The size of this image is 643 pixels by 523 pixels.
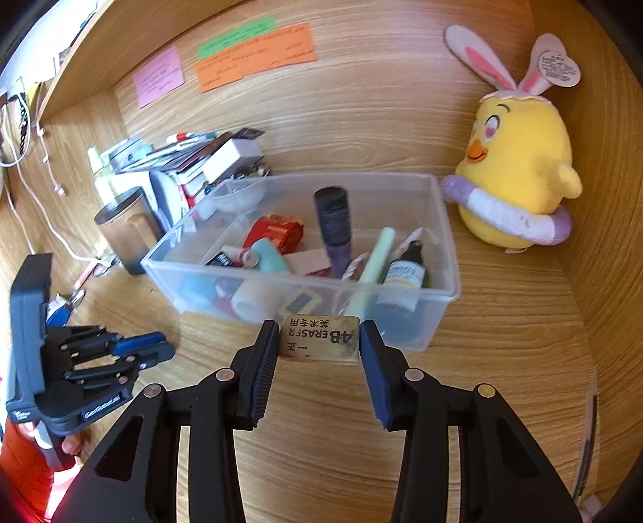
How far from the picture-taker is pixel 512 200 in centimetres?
16.3

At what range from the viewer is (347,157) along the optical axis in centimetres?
34.9

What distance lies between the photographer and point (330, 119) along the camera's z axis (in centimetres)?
31.5

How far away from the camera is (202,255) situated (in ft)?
0.898

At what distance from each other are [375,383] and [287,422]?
0.105 metres

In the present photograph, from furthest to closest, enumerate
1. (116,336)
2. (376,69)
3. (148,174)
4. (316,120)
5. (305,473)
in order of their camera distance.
(316,120), (148,174), (376,69), (116,336), (305,473)

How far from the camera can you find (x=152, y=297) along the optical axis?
0.277m

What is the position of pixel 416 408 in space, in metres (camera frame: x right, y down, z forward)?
(0.030, 0.043, 0.062)

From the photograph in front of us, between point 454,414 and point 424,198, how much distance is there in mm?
228

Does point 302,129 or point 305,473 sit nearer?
point 305,473

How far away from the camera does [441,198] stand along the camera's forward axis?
7.50 inches

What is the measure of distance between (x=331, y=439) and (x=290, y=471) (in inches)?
1.47

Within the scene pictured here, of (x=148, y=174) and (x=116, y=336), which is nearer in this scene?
(x=116, y=336)

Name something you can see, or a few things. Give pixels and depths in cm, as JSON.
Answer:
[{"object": "yellow plush chick", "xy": [519, 176], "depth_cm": 15.2}, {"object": "eraser", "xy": [320, 340], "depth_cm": 11.9}]

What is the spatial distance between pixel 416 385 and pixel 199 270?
163mm

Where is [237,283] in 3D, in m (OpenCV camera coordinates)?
(-0.056, 0.011, 0.169)

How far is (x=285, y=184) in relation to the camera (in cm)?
28.2

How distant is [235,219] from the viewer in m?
0.329
